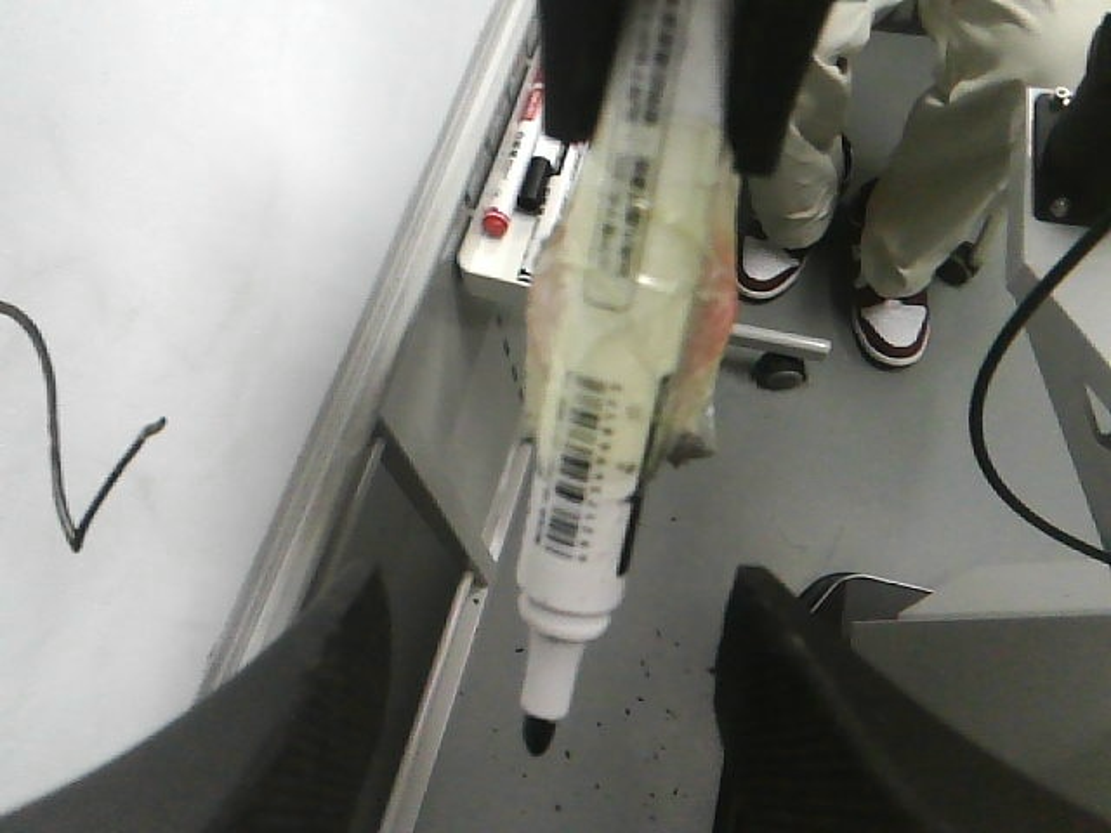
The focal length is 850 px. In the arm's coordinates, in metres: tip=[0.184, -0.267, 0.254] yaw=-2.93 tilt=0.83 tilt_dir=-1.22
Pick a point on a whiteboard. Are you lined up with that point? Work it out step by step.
Whiteboard: pixel (214, 160)
Spot straight below the gripper: (553, 624)
Error right in the image ~ -0.117 m
Error up in the image ~ 0.155 m
Image right, in the arm's axes = (cos(yaw), sin(yaw)) = (cos(-2.93), sin(-2.93)) = (-0.978, -0.210)
Image up, in the arm's axes = (-sin(yaw), cos(yaw)) = (0.210, -0.978)
Move = error right * image right + error up * image up = -0.117 * (-0.978, -0.210) + 0.155 * (0.210, -0.978) = (0.147, -0.127) m
Goal = tip + move = (0.184, -0.267) + (0.147, -0.127) = (0.331, -0.394) m
Length of the move = sqrt(0.147**2 + (-0.127)**2) = 0.194 m
Lined up (within 0.02 m)? 0.194 >= 0.02, so no
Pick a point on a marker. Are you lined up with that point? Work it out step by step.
Marker: pixel (499, 209)
Spot straight below the gripper: (553, 624)
Error right in the image ~ -0.070 m
Error up in the image ~ 0.292 m
Image right, in the arm's axes = (cos(yaw), sin(yaw)) = (cos(-2.93), sin(-2.93)) = (-0.978, -0.210)
Image up, in the arm's axes = (-sin(yaw), cos(yaw)) = (0.210, -0.978)
Move = error right * image right + error up * image up = -0.070 * (-0.978, -0.210) + 0.292 * (0.210, -0.978) = (0.130, -0.271) m
Goal = tip + move = (0.184, -0.267) + (0.130, -0.271) = (0.314, -0.538) m
Length of the move = sqrt(0.130**2 + (-0.271)**2) = 0.301 m
Lined up (within 0.02 m)? 0.301 >= 0.02, so no
